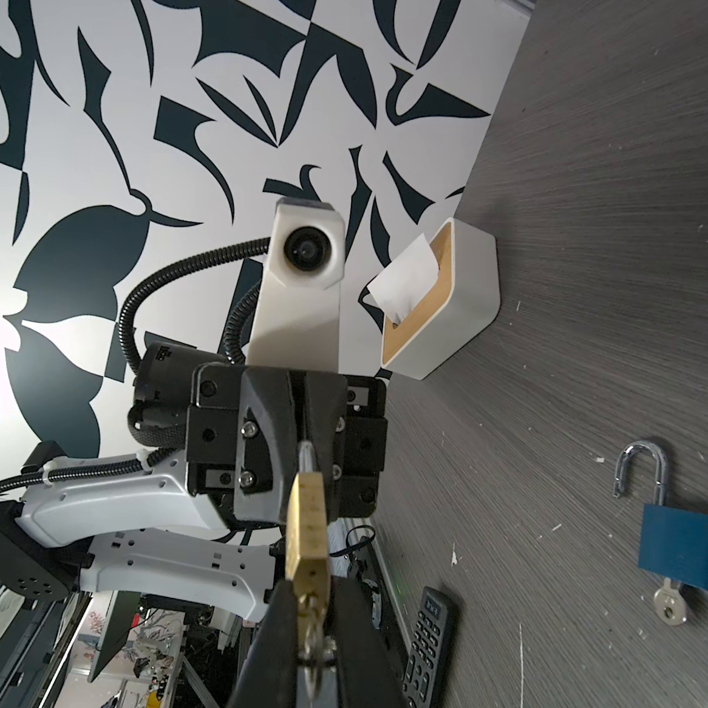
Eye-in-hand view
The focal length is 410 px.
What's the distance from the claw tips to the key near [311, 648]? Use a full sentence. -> The separation between the fingertips and the key near [311, 648] measures 1.2cm.
